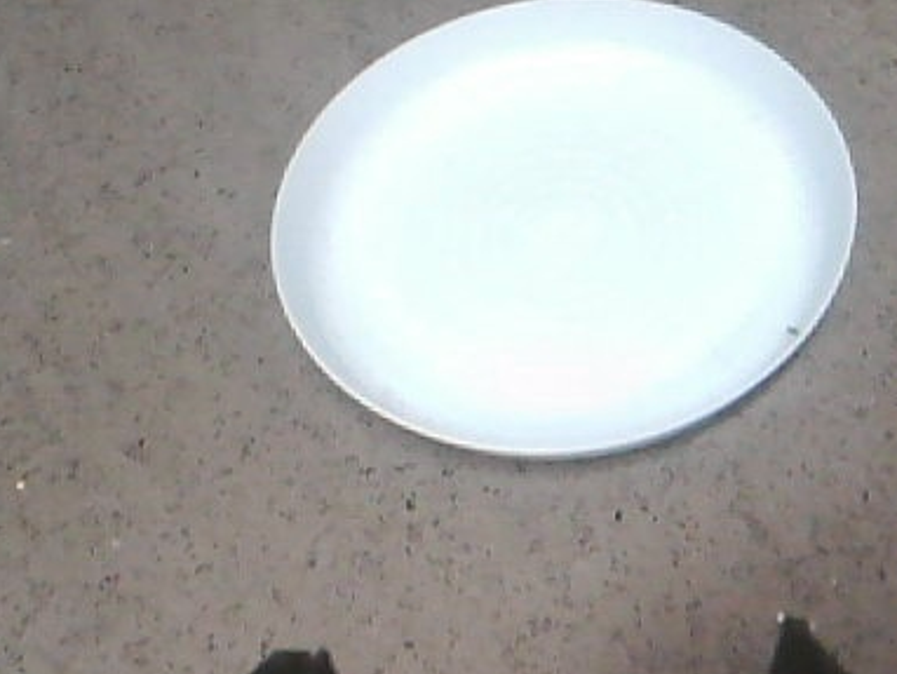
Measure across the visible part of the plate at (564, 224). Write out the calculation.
True size ≈ 18.1 cm
Edges: (273, 226), (853, 226)
Size in the image = 853 − 273 = 580 px
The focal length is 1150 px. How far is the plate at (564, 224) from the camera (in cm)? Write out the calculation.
Depth = focal length × true size ÷ size in the image = 1150 × 18.1 ÷ 580 = 35.9 cm
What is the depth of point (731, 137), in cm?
38.5
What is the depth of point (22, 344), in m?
0.383
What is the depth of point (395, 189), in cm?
38.9
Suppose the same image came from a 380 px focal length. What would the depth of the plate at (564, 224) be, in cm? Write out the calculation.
Depth = focal length × true size ÷ size in the image = 380 × 18.1 ÷ 580 = 11.9 cm
